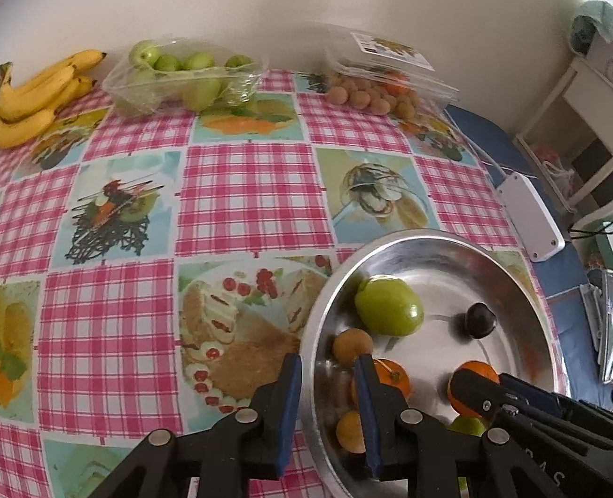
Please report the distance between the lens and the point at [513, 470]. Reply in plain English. The point at [513, 470] lies at roughly 4.1 centimeters from the camera.
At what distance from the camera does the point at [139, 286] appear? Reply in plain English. Seen from the camera, the point at [139, 286] lies at a depth of 18.5 centimeters.
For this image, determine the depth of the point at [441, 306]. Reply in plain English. Relative to the camera, the point at [441, 306] sits at a depth of 22.2 centimeters.
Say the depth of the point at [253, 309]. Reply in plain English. In this image, the depth of the point at [253, 309] is roughly 19.4 centimeters.
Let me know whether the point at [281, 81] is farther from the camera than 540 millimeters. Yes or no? no
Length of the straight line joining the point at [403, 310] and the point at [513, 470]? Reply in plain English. The distance separating the point at [403, 310] and the point at [513, 470] is roughly 13.8 centimeters.
